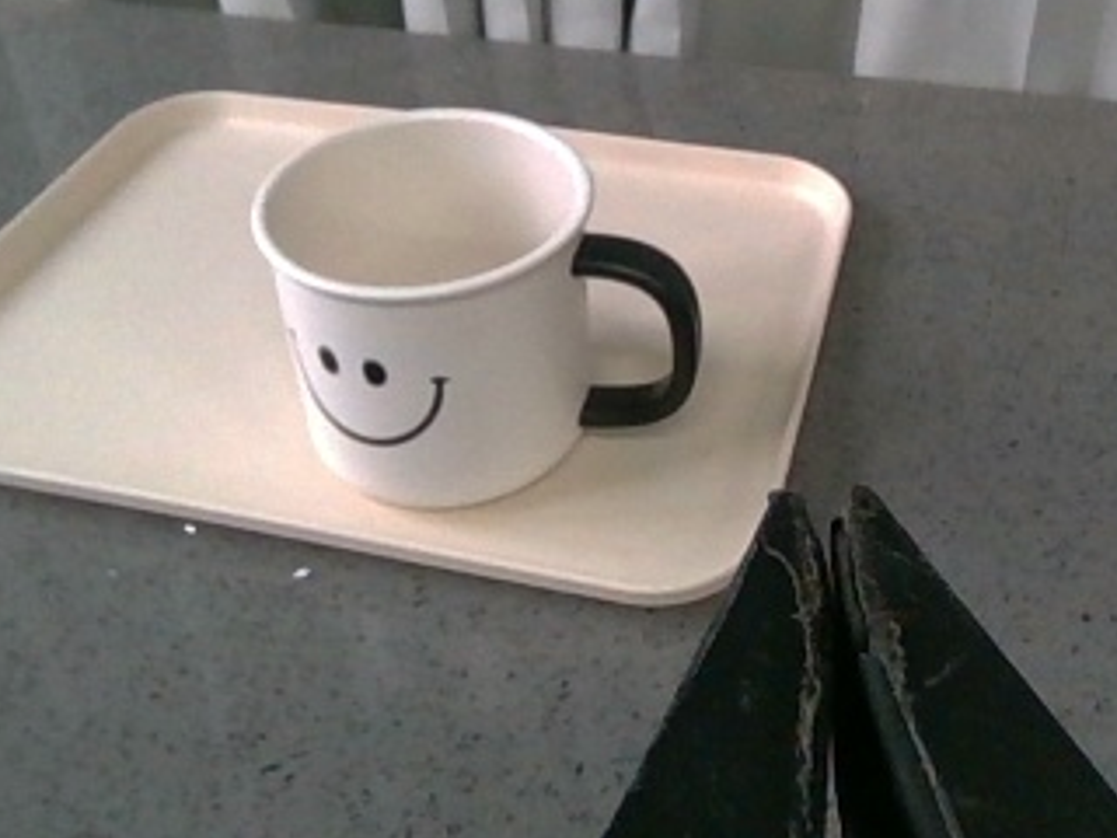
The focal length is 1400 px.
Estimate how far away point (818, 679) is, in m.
0.079
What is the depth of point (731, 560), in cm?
37.9
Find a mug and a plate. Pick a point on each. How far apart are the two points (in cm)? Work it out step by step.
Mug: pixel (427, 246), depth ≈ 43.4 cm
Plate: pixel (102, 361), depth ≈ 46.4 cm
Offset in the image plane ≈ 12.2 cm
Depth offset = 46.4 - 43.4 = 3.0 cm
Distance = sqrt(offset in the image plane^2 + depth offset^2) = sqrt(12.2^2 + 3.0^2) = 12.6 cm
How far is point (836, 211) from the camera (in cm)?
52.9
